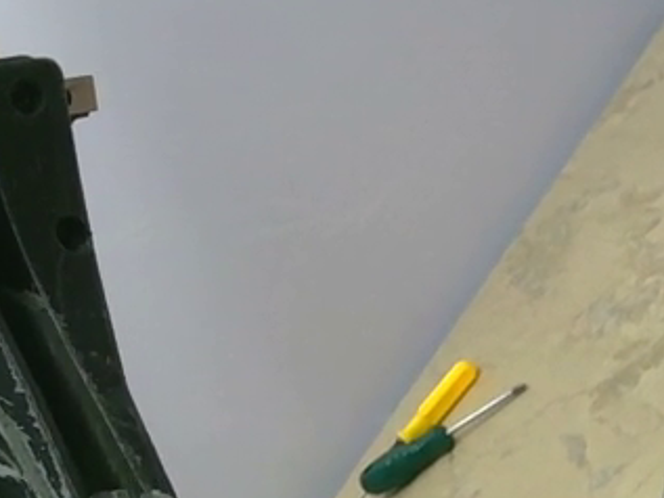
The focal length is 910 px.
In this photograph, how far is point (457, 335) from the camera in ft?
2.806

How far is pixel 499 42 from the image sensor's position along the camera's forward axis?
0.916 metres

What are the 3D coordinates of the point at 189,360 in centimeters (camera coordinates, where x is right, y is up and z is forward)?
(-13.2, -10.3, 82.6)

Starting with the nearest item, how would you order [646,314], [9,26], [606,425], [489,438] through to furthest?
[606,425]
[646,314]
[489,438]
[9,26]

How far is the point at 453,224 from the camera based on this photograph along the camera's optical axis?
35.31 inches

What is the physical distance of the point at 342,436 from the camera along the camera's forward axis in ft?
2.826

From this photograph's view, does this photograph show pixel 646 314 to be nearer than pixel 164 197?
Yes

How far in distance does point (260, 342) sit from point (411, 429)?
16.6 centimetres

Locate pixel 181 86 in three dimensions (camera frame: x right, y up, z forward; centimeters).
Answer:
(-14.0, 14.9, 83.3)

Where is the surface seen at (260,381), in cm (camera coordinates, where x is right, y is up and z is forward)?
(-6.8, -12.3, 84.3)

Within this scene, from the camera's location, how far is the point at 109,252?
81.0 cm

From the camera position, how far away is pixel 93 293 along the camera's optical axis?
18.5 centimetres

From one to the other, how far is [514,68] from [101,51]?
1.281 ft

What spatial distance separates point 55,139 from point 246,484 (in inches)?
27.02

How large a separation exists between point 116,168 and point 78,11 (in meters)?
0.150

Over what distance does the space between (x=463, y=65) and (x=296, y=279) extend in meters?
0.258

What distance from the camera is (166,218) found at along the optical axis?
0.825m

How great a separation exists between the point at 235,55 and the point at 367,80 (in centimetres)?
12.6

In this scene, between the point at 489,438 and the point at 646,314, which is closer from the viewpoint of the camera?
the point at 646,314

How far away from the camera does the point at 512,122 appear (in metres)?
0.916

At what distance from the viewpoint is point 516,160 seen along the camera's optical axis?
916mm

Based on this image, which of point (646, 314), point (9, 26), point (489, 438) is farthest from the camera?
point (9, 26)
